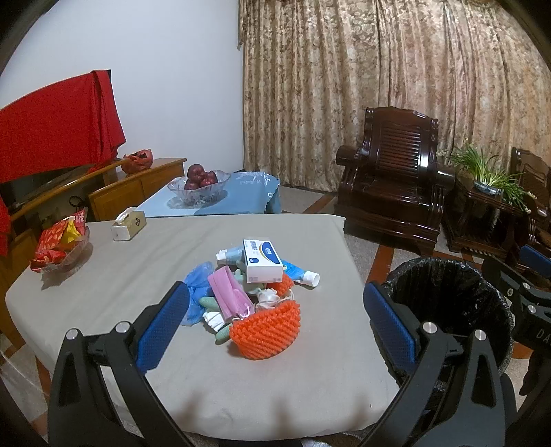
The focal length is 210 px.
Prompt: Looking at this photo, is pixel (157, 177) farther from the camera than pixel (352, 82)? Return a boolean.
Response: false

Prompt: Please compute the straight-line distance between pixel (148, 147) and pixel (232, 100).
Response: 4.2 feet

Prompt: Are the camera and pixel (297, 236) separated by more than 3 feet? Return a boolean.
Response: false

Prompt: Is pixel (148, 147) or pixel (232, 100) the nearer one?
Response: pixel (148, 147)

Prompt: Give the depth of pixel (367, 390) relative to the camera.
Response: 0.7 feet

Prompt: Tell me the distance from the camera to pixel (354, 213).
Response: 4.6 feet

Prompt: Find the real distance, not the image one, between pixel (354, 213) and pixel (157, 177).
Response: 4.7 feet

